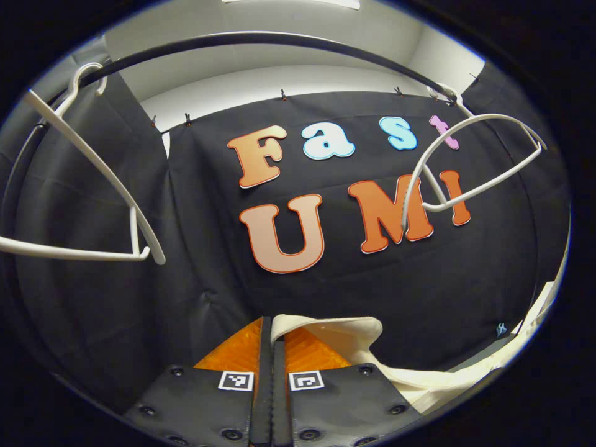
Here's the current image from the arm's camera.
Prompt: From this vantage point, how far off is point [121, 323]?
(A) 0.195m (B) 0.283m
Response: (B) 0.283m

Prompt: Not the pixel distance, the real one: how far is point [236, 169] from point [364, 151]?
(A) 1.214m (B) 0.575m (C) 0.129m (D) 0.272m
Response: (B) 0.575m

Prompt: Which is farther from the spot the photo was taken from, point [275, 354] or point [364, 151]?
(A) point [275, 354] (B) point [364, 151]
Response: (B) point [364, 151]

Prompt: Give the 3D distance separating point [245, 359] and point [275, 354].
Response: 0.016m

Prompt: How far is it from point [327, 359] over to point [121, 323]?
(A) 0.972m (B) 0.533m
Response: (B) 0.533m

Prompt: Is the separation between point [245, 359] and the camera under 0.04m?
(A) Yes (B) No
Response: (B) No

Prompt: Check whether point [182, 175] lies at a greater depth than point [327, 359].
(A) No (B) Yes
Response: (B) Yes

